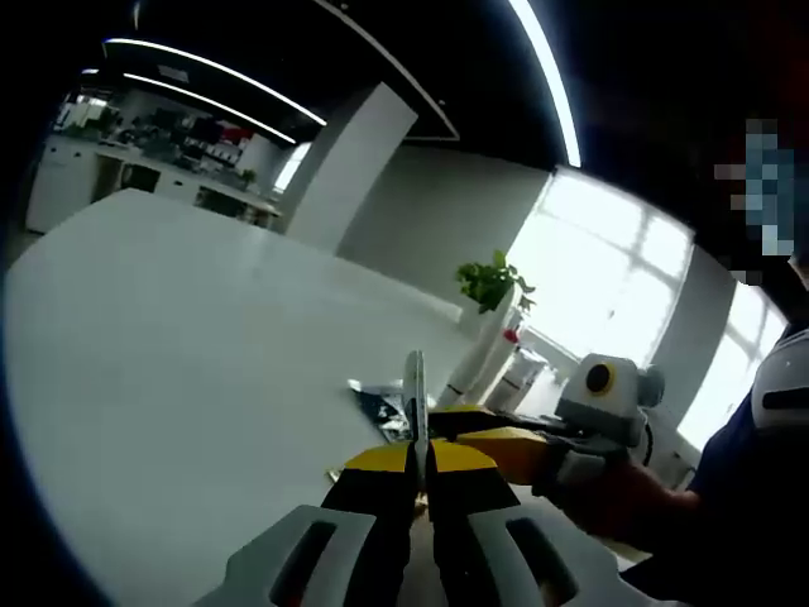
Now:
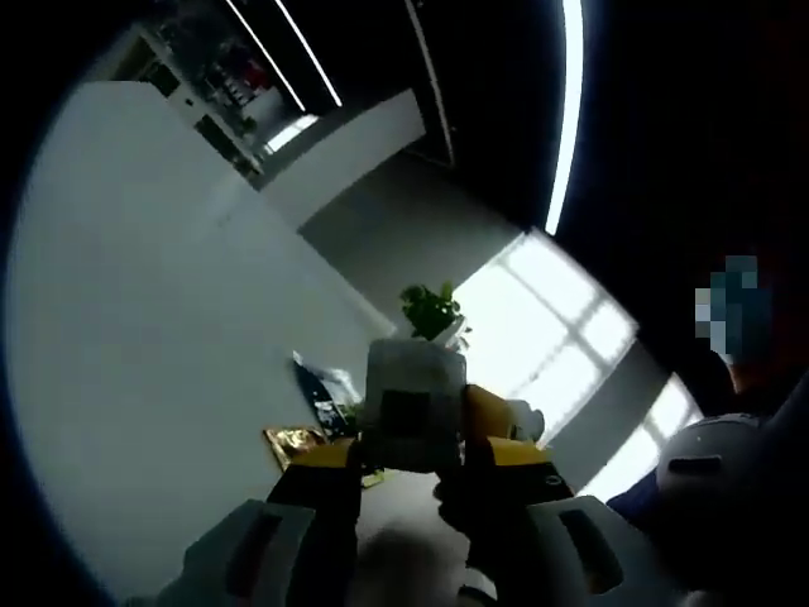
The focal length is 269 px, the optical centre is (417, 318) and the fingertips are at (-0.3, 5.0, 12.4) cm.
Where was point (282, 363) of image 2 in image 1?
[339, 393]
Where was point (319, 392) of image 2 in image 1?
[384, 411]
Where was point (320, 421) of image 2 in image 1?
[388, 440]
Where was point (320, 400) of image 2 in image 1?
[386, 420]
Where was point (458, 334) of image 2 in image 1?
[521, 295]
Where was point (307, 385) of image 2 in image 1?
[370, 408]
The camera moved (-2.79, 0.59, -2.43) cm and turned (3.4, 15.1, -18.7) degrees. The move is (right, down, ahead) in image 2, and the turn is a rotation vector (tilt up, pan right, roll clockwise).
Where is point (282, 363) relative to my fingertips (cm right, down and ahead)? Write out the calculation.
Match in image 1: (339, 393)
Lens distortion: too large to triangulate
Depth ≈ 24.8 cm
Right of the camera ≈ -13.8 cm
Down from the camera ≈ 4.6 cm
From the fingertips = (right, down, depth) − fingertips = (-13.8, 4.6, 24.8) − (-0.3, 5.0, 12.4) = (-13.5, -0.4, 12.4) cm
Between the fingers? no
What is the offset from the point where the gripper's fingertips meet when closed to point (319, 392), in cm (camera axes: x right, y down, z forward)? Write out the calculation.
Match in image 1: (384, 411)
Lens distortion: too large to triangulate
Depth ≈ 26.5 cm
Right of the camera ≈ -10.4 cm
Down from the camera ≈ 7.9 cm
From the fingertips = (right, down, depth) − fingertips = (-10.4, 7.9, 26.5) − (-0.3, 5.0, 12.4) = (-10.1, 2.9, 14.1) cm
Between the fingers? no
